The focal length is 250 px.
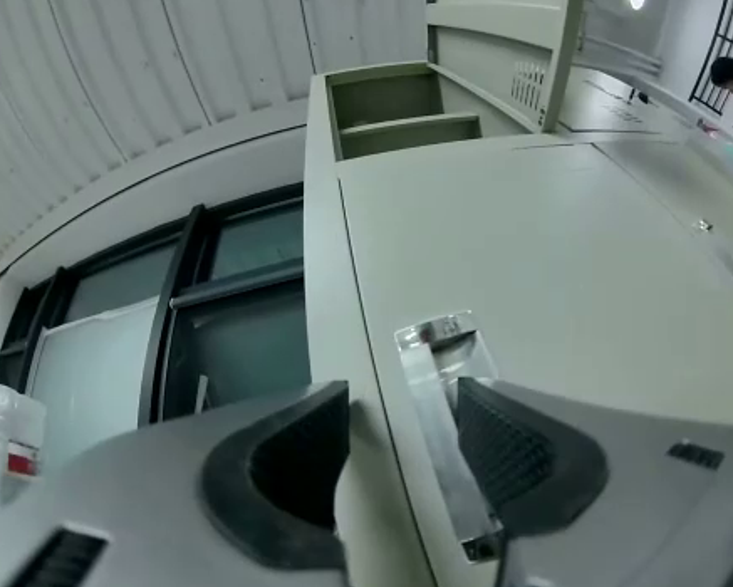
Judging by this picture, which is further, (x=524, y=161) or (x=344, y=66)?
(x=344, y=66)

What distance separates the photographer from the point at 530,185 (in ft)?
0.541

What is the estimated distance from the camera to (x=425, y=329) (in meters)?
0.123

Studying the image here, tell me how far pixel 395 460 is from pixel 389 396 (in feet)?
0.098

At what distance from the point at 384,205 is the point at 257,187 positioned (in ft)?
5.029

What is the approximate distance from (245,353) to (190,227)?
0.838 metres

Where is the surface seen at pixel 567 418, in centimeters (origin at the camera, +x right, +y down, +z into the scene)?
(5.0, 3.4, 5.1)

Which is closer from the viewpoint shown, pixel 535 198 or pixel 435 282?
pixel 435 282

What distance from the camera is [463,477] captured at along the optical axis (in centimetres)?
9.3

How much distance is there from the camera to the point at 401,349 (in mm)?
119

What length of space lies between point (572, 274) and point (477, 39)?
1.353 ft

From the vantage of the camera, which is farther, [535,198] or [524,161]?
[524,161]

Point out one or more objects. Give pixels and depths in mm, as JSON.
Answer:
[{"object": "handle", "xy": [436, 411], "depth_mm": 108}]

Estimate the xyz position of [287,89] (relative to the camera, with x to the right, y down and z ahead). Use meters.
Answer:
(-0.512, -1.180, 1.215)

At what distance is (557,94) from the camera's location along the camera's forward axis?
173 mm

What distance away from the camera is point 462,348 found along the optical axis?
0.408 feet

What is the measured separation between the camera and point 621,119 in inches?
8.68

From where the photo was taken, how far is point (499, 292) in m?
0.125
